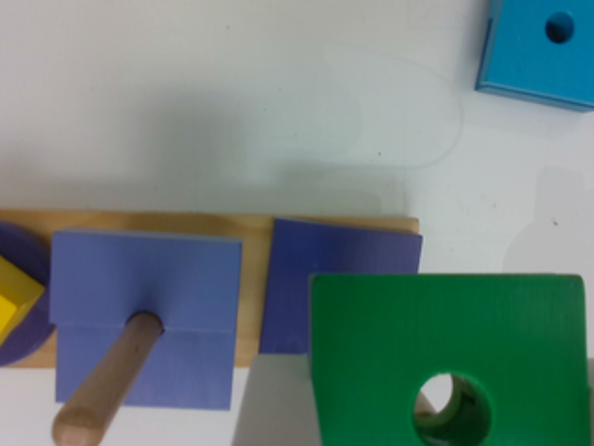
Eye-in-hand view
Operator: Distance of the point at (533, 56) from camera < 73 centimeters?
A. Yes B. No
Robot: A. Yes
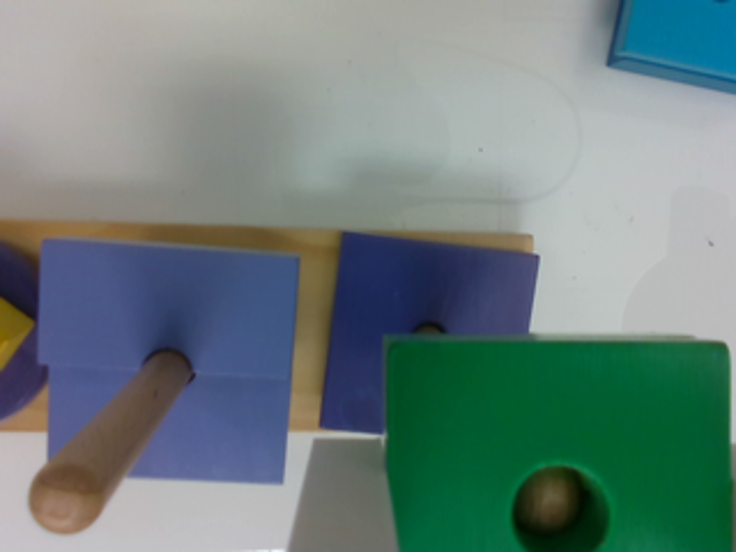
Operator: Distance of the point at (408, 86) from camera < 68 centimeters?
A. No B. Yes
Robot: B. Yes
